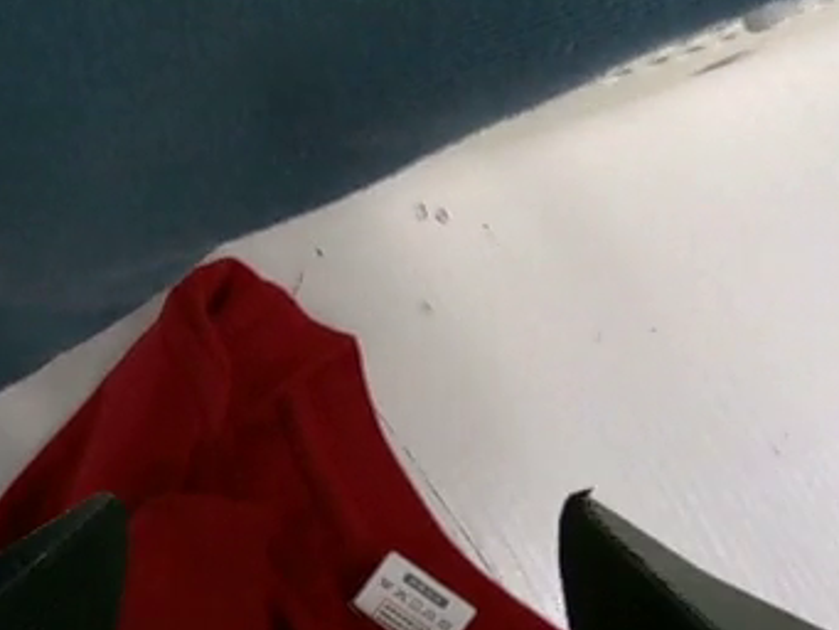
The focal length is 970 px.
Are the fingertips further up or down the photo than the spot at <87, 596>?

up

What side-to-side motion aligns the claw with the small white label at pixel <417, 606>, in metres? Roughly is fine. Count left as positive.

-0.02

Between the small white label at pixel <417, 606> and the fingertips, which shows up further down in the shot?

the small white label at pixel <417, 606>

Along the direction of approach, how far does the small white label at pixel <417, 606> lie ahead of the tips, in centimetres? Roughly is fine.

3

